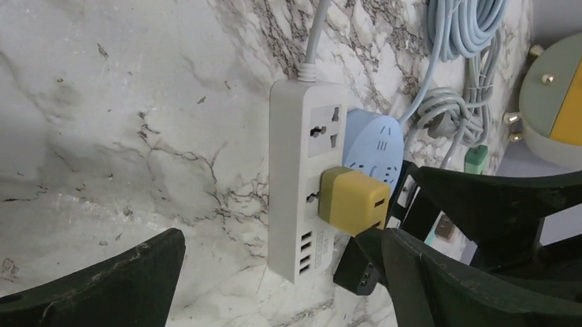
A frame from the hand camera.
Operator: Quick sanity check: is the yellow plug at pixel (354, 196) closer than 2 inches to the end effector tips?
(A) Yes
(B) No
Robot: (B)
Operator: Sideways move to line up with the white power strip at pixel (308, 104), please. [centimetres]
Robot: 1.3 centimetres right.
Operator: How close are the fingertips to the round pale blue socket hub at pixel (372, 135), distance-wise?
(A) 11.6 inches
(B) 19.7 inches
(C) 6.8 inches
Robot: (C)
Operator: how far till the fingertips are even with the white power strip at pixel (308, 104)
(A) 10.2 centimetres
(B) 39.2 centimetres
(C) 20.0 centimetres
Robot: (A)
